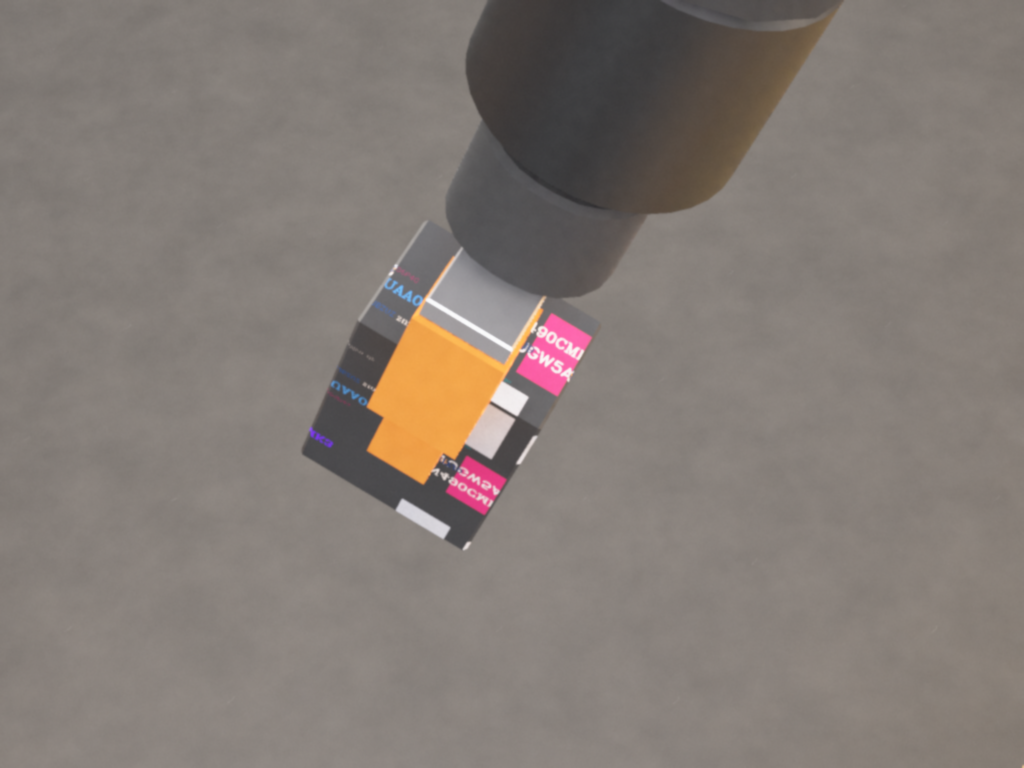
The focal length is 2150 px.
How much distance separates the camera from the surface at (679, 365)? Measure in m. Tell me briefly.
Maybe 1.97 m.
What's the depth to the surface at (498, 502)? Measure in m. Tell me briefly.
Estimated at 1.86 m.
Estimate, in the real 3D scene, the distance from the surface at (514, 246) to the surface at (498, 502). Measure in m. Tell me briefly.
Roughly 1.39 m.
I'd like to know the distance between the surface at (61, 300) and the surface at (679, 365). Measure in m. Tell me briefly.
Looks like 0.59 m.
Compute the depth of the surface at (338, 104) in camera coordinates. Measure in m. Tell me briefly.
Looks like 2.24 m.
Is the camera closer to the surface at (472, 478) than to the surface at (514, 246)?
No.
the depth at the surface at (61, 300)? Measure in m. Tell me briefly.
About 2.04 m from the camera.
How far is the surface at (989, 187) from where the picture was taken? Measure in m. Tell me briefly.
Around 2.13 m.
